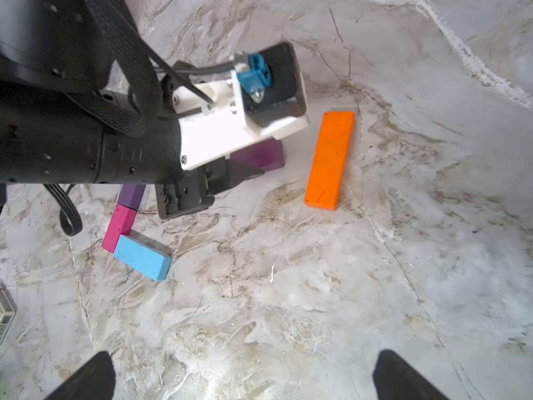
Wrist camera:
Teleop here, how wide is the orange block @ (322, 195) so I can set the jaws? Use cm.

Roughly 2.9 cm

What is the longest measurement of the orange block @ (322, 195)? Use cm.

Roughly 9.0 cm

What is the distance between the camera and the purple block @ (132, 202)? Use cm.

Roughly 36.6 cm

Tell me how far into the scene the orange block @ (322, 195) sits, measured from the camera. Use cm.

Roughly 24.8 cm

